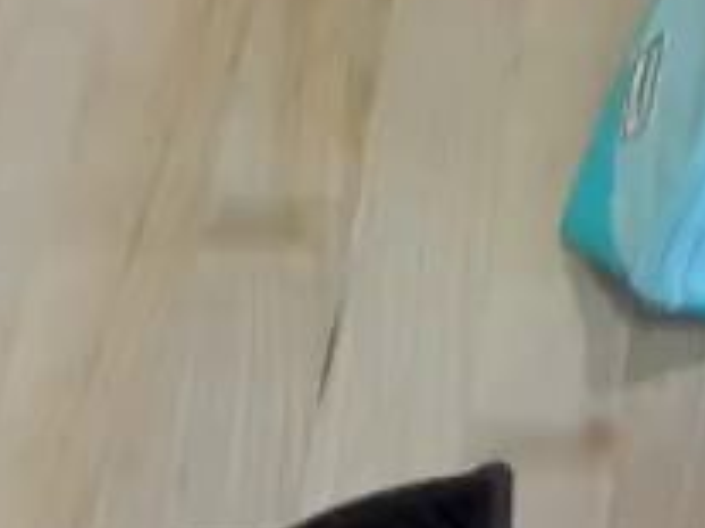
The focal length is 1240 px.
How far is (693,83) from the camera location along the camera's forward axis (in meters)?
0.341

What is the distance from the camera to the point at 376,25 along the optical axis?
438 millimetres

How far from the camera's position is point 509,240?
39.9cm

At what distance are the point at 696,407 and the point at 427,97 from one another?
138mm

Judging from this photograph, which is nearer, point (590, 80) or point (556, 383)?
point (556, 383)

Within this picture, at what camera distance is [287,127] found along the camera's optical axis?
41.9cm

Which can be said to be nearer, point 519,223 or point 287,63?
point 519,223

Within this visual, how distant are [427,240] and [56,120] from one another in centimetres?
12.5

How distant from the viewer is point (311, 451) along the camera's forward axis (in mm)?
368

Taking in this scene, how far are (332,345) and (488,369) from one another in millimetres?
49

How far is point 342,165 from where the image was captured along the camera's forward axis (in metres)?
0.412

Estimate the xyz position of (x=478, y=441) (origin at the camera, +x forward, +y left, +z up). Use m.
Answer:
(0.369, -0.038, -0.053)

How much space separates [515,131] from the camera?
1.371ft

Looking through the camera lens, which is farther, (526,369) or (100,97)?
(100,97)

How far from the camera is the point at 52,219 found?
40.5cm

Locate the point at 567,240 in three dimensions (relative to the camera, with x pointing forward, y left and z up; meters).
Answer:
(0.399, -0.070, 0.008)

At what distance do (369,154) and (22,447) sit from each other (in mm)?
141

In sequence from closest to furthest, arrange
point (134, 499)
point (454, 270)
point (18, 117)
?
point (134, 499)
point (454, 270)
point (18, 117)

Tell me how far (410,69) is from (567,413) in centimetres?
13.2

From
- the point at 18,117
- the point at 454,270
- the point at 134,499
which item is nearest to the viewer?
the point at 134,499

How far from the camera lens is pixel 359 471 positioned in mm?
365

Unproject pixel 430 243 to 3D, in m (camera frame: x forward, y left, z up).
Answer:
(0.399, -0.026, 0.006)

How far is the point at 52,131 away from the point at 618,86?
181 mm
